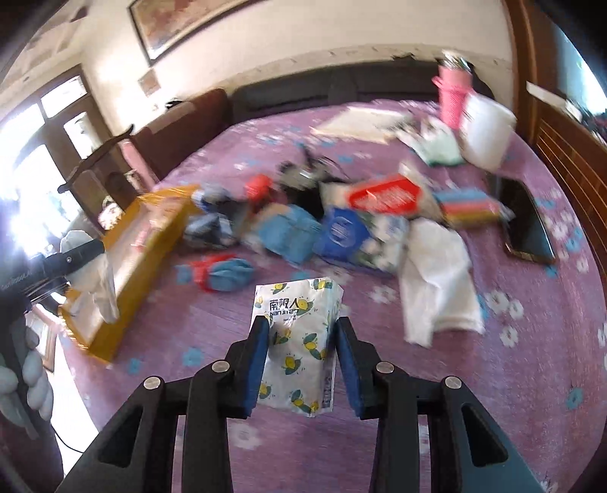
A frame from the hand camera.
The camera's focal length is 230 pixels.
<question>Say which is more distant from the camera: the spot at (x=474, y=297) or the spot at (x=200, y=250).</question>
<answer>The spot at (x=200, y=250) is the more distant one.</answer>
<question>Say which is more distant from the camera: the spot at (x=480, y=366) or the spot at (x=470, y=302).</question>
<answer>The spot at (x=470, y=302) is the more distant one.</answer>
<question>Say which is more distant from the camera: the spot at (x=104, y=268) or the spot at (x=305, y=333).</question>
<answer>The spot at (x=104, y=268) is the more distant one.</answer>
